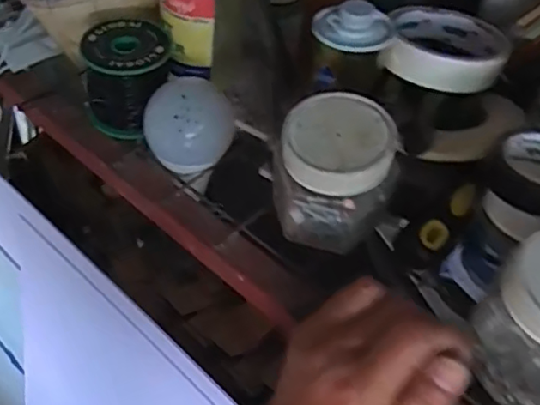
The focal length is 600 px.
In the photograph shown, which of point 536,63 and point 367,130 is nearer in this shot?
point 367,130

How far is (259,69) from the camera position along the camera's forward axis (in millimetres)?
520

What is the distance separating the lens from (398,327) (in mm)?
315

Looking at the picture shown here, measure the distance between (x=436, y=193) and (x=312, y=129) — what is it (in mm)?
118

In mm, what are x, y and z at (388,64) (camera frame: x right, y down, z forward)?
(83, -100, 458)

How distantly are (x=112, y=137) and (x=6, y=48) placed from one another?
152 mm

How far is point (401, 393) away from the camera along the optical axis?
309 millimetres

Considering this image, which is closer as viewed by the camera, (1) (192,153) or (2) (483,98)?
(1) (192,153)

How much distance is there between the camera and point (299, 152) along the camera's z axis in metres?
0.354

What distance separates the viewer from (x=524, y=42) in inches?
19.34

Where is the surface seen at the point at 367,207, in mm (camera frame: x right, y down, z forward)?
(58, 3, 382)

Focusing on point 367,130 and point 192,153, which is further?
point 192,153

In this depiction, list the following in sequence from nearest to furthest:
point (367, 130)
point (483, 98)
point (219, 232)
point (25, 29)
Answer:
1. point (367, 130)
2. point (219, 232)
3. point (483, 98)
4. point (25, 29)

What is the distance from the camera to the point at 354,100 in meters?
0.382

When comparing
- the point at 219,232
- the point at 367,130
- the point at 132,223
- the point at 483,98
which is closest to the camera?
the point at 367,130

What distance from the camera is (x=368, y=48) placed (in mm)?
423

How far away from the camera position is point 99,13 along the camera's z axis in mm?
487

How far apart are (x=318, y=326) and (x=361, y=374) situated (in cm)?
3.9

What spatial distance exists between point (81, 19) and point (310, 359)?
1.111 feet

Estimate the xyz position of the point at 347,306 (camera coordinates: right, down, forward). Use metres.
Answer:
(0.041, 0.058, 0.336)

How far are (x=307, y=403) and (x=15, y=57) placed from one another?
40.2 cm

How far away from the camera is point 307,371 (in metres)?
0.322

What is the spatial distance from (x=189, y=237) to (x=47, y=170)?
1.825 feet
